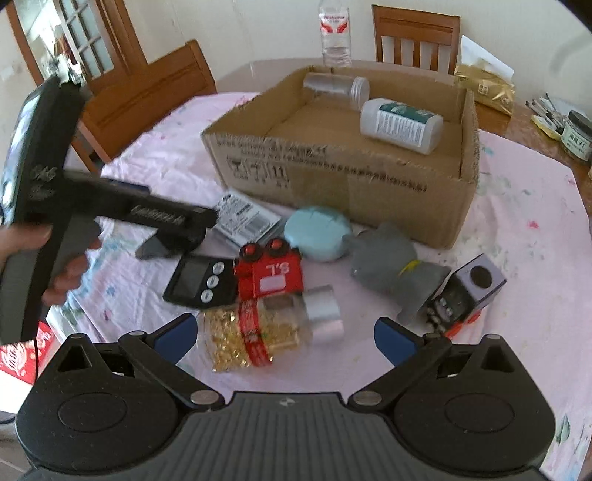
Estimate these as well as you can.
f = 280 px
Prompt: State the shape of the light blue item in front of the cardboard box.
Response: Round, with a smooth top

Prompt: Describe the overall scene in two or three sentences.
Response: A table covered with a pale floral cloth holds a mix of small items, including a clear jar, a red toy, a grey plush toy and an open cardboard box with containers in it. A dark gripper reaches in from the bottom of the view, and a hand holds another dark device at the left. Wooden chairs and a clear bottle are visible in the background.

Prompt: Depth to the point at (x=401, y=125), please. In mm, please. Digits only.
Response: 243

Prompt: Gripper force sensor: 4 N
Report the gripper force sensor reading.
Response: The gripper force sensor reads 4 N.

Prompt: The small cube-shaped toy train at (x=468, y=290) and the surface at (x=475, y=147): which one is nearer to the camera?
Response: small cube-shaped toy train at (x=468, y=290)

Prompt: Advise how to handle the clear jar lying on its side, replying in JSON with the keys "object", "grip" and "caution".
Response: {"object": "clear jar", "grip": "close the jaws gently around the middle of the body", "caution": "it may roll, and squeezing too hard could damage it"}

